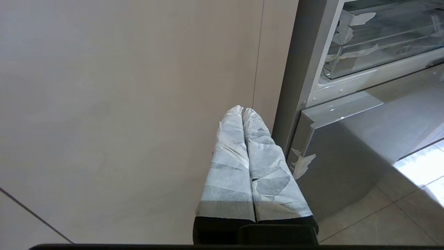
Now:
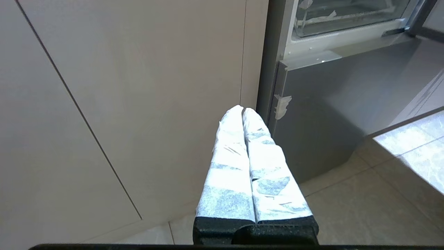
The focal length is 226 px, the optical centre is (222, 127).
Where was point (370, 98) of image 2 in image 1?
[404, 137]
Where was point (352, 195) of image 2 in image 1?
[373, 238]
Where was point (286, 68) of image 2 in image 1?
[312, 124]
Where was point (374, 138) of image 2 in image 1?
[394, 165]
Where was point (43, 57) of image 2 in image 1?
out of view
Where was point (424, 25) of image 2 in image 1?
out of view
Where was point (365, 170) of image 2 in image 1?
[386, 206]
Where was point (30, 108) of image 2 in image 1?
out of view
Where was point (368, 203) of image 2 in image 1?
out of view
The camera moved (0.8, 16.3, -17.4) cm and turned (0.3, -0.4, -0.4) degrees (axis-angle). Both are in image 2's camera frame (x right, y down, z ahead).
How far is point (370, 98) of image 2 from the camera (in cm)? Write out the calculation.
Match in image 1: (404, 137)
Lens distortion: small
Without the rotation = (404, 137) rotated by (-0.3, 0.4, 0.4) degrees = (407, 140)
Parallax in y = 140 - 98 = 42 px
Pixels from centre = 140 - 127 = 13 px
Depth = (focal length * move down - pixels from centre * move ahead) / parallax = (226 * 16.3 - 13 * (-17.4)) / 42 = (3683.8 - (-226.2)) / 42 = 3910 / 42 = 93.1 cm
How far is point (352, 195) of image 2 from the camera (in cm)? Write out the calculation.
Match in image 1: (373, 238)
Lens distortion: small
Without the rotation = (373, 238) rotated by (-0.3, 0.4, 0.4) degrees = (375, 241)
Parallax in y = 241 - 195 = 46 px
Pixels from centre = 241 - 127 = 114 px
Depth = (focal length * move down - pixels from centre * move ahead) / parallax = (226 * 16.3 - 114 * (-17.4)) / 46 = (3683.8 - (-1983.6)) / 46 = 5667.4 / 46 = 123.2 cm
